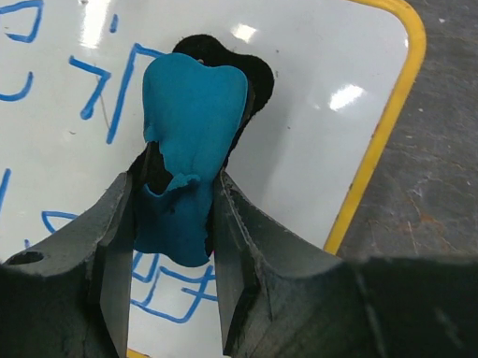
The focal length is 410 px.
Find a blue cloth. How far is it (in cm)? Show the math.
Location: (194, 92)
Edge pixels: (155, 252), (200, 64)
Span in the image = √((200 - 155)² + (252 - 64)²) = 193 px
Actual span ≈ 6.4 cm
Distance = focal length × actual span / span in the image = 410 × 6.4 / 193 = 13.6 cm
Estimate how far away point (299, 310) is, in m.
0.047
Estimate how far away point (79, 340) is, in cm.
6.3
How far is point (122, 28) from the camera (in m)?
0.175
